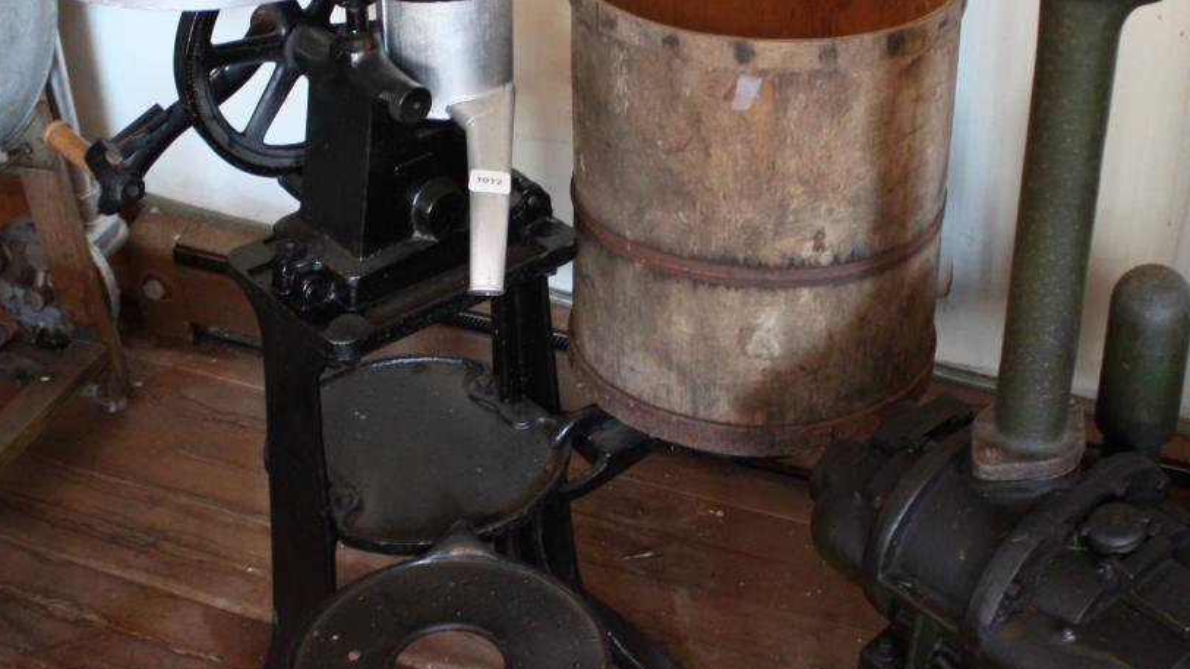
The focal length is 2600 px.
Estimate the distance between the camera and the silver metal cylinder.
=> It's about 2.36 metres away.
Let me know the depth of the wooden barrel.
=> The depth is 2.39 metres.
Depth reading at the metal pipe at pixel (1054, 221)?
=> 2.22 metres from the camera.
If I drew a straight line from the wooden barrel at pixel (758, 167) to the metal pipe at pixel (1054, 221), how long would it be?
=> Roughly 0.29 metres in a straight line.
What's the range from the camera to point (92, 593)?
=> Roughly 2.99 metres.
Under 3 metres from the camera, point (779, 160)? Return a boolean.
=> True
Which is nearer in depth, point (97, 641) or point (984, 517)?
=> Point (984, 517) is the nearer one.
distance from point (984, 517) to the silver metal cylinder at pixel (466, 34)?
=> ~0.63 metres
